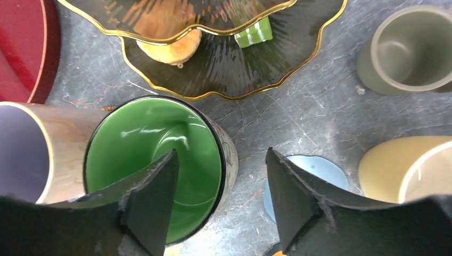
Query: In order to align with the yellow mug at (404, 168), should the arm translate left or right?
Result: Right.
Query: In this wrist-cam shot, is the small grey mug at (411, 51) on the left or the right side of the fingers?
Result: Right.
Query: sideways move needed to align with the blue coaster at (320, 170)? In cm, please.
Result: 10.1cm right.
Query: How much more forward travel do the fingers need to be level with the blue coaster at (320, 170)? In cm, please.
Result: Roughly 3.6cm.
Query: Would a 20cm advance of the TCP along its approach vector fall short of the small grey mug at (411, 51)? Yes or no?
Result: No.
